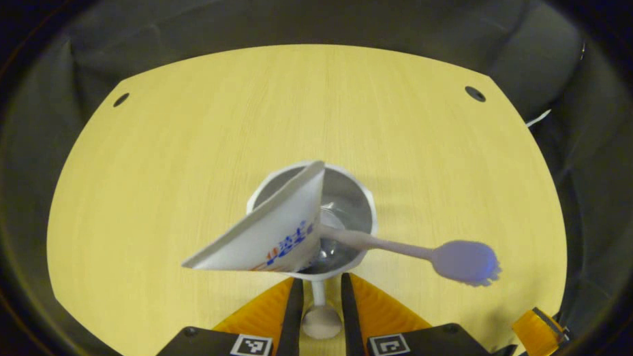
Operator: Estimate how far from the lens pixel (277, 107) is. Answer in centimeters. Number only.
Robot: 33.1
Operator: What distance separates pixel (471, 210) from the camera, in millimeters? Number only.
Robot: 239
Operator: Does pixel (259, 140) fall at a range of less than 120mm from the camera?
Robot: no
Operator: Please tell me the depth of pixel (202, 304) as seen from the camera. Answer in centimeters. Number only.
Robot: 18.9
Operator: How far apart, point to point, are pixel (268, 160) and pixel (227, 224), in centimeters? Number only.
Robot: 10.6
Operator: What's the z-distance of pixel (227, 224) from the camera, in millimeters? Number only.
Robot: 236
